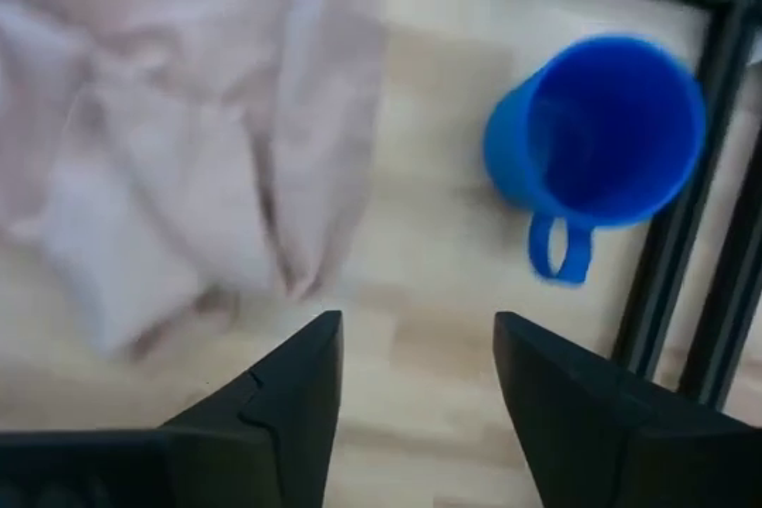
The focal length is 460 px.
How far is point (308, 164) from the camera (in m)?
0.267
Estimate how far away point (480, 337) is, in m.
0.317
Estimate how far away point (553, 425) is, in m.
0.080
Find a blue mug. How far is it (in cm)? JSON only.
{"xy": [597, 127], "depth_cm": 28.8}
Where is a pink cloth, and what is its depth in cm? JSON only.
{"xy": [155, 122], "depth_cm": 25.9}
